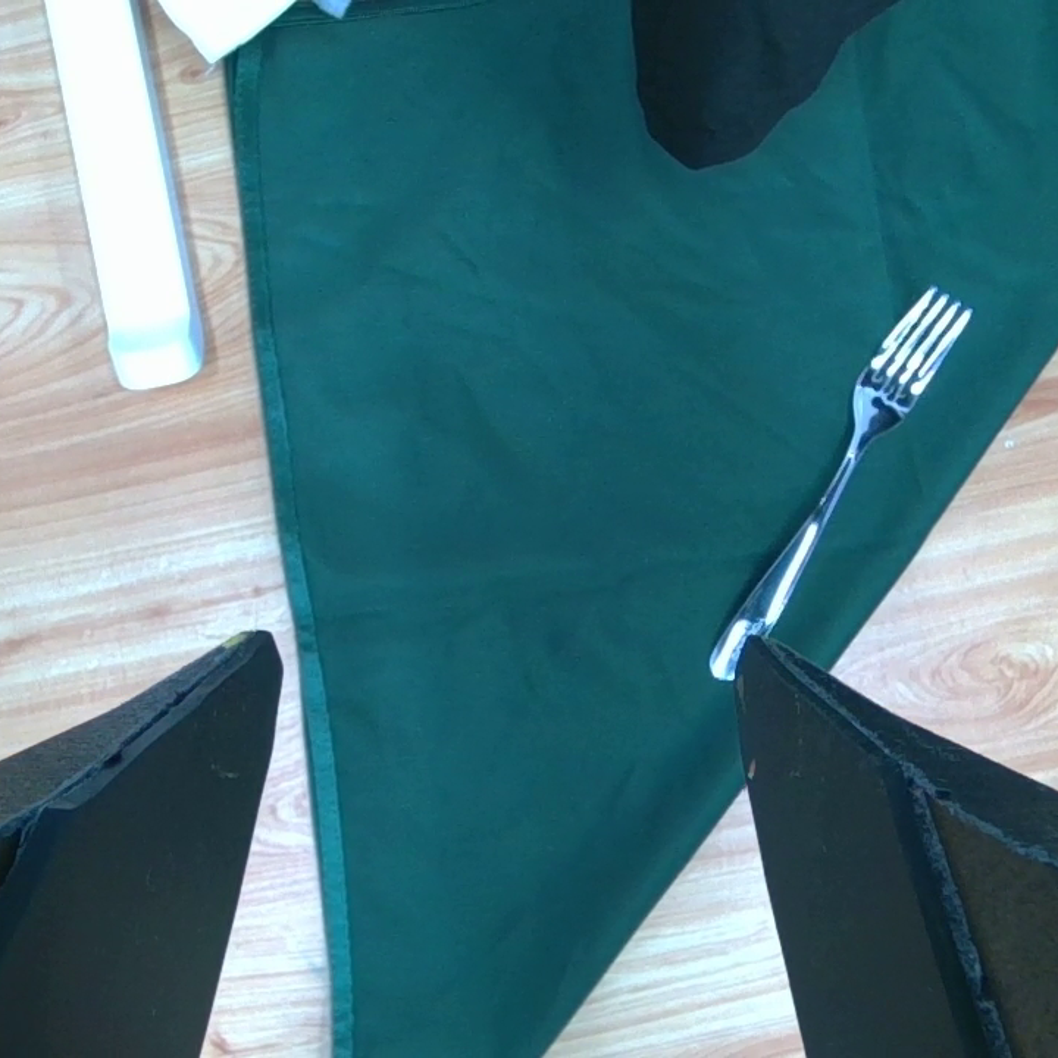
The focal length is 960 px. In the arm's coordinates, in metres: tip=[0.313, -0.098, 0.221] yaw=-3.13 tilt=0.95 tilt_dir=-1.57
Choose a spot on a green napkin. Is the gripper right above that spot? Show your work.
Green napkin: at (573, 325)
Where the gripper would land: (497, 630)
Error right in the picture ≈ 0.027 m
Error up in the picture ≈ 0.116 m
Picture right, in the arm's axes = (cos(yaw), sin(yaw)) = (cos(-3.13), sin(-3.13)) = (-1.000, -0.012)
Picture up, in the arm's axes = (-sin(yaw), cos(yaw)) = (0.012, -1.000)
Move = error right × picture right + error up × picture up = 0.027 × (-1.000, -0.012) + 0.116 × (0.012, -1.000) = (-0.026, -0.116) m
Goal = tip + move = (0.313, -0.098) + (-0.026, -0.116) = (0.287, -0.214) m
Length of the move = √((-0.026)² + (-0.116)²) = 0.119 m
Lined up (within 0.02 m)? 0.119 ≥ 0.02, so no
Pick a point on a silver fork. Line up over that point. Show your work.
Silver fork: at (900, 372)
Where the gripper would land: (497, 630)
Error right in the picture ≈ 0.154 m
Error up in the picture ≈ 0.101 m
Picture right, in the arm's axes = (cos(yaw), sin(yaw)) = (cos(-3.13), sin(-3.13)) = (-1.000, -0.012)
Picture up, in the arm's axes = (-sin(yaw), cos(yaw)) = (0.012, -1.000)
Move = error right × picture right + error up × picture up = 0.154 × (-1.000, -0.012) + 0.101 × (0.012, -1.000) = (-0.153, -0.103) m
Goal = tip + move = (0.313, -0.098) + (-0.153, -0.103) = (0.160, -0.201) m
Length of the move = √((-0.153)² + (-0.103)²) = 0.184 m
Lined up before moving (within 0.02 m)? 0.184 ≥ 0.02, so no
